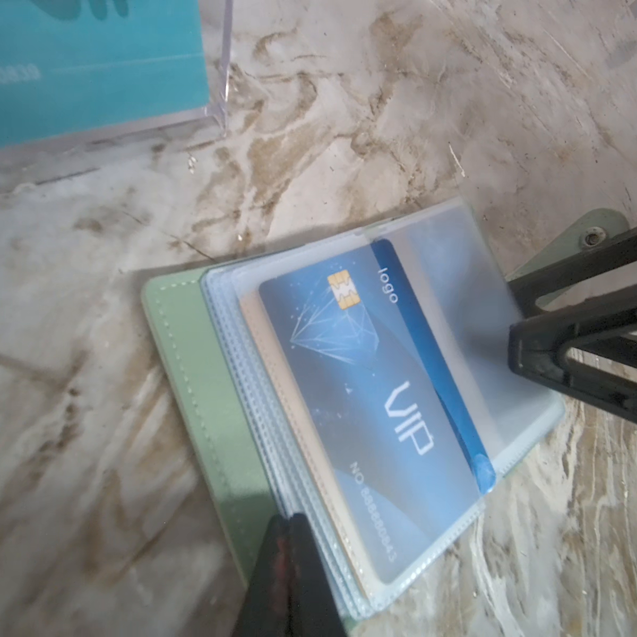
To guide a person at the camera from the tan card near (251, 325) to the blue card near (368, 407), do I say go left or right?
Answer: Right.
Putting the tan card near (251, 325) and the blue card near (368, 407) in a lunchbox without changing their sideways order in the image, on which side does the tan card near (251, 325) end up: left or right?
Answer: Left.
